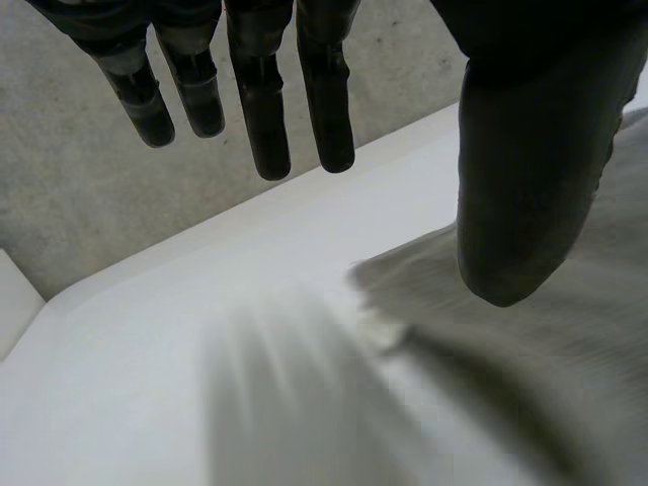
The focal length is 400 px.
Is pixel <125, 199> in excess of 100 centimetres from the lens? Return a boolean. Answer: false
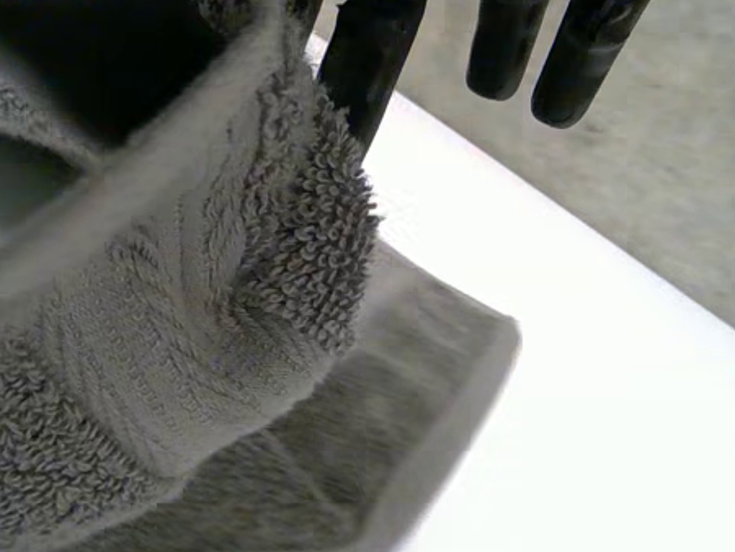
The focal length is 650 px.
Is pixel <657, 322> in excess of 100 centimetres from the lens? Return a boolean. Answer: false
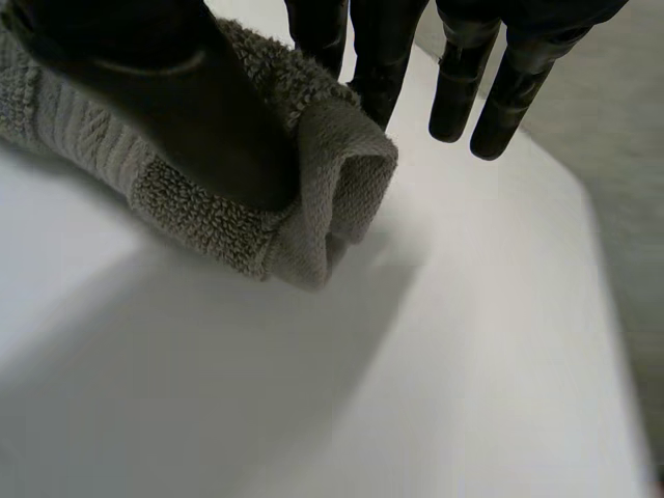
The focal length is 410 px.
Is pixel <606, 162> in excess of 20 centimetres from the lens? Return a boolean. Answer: true
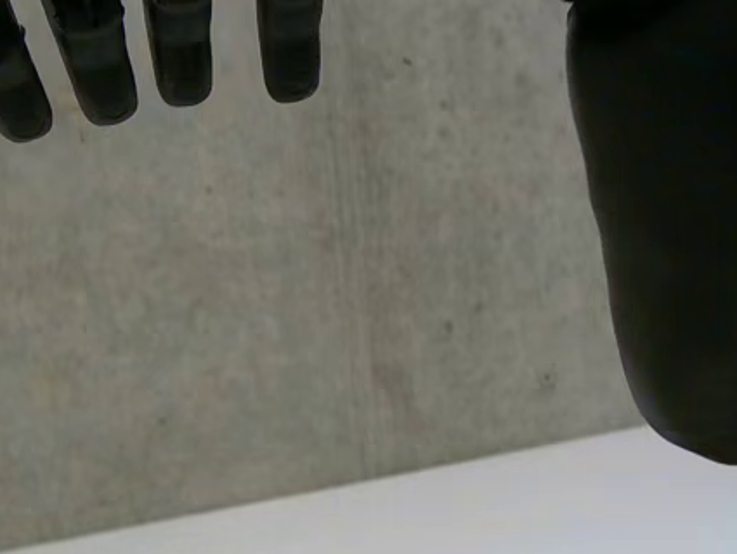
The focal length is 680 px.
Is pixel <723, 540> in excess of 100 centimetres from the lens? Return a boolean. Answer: false
